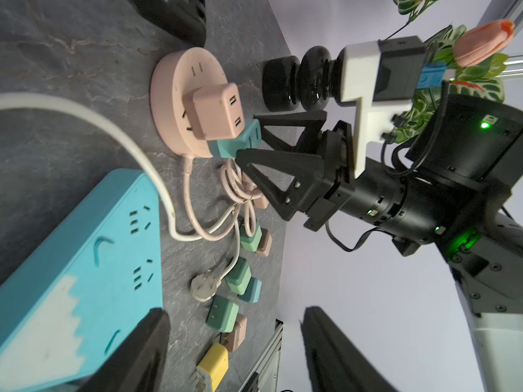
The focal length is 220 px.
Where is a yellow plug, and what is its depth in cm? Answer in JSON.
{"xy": [213, 366], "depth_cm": 30.4}
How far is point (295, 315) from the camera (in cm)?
69.2
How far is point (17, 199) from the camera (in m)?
0.130
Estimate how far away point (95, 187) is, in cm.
15.8
